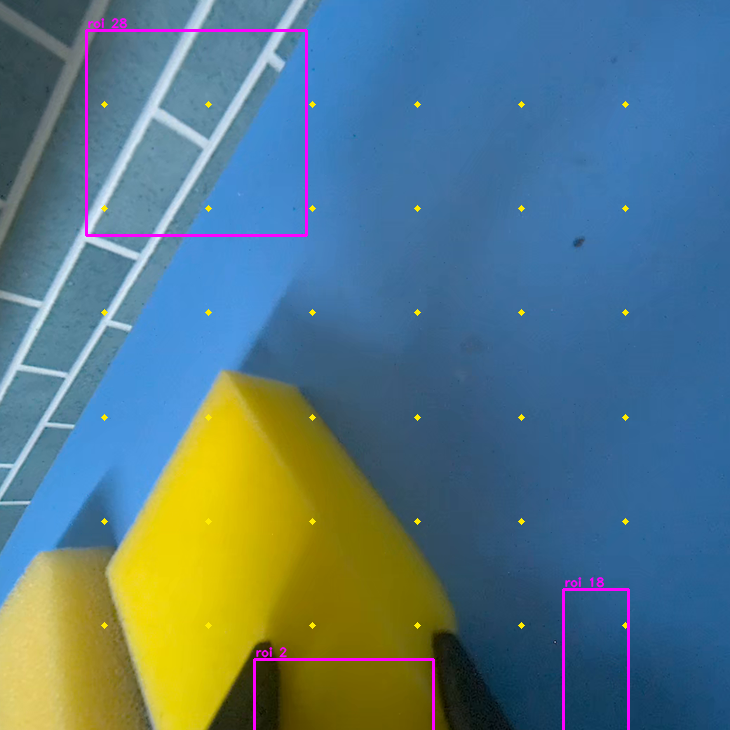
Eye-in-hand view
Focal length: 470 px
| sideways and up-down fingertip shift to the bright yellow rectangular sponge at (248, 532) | 20 millimetres left; 18 millimetres up. |
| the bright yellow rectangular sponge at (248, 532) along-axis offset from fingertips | 14 millimetres. |
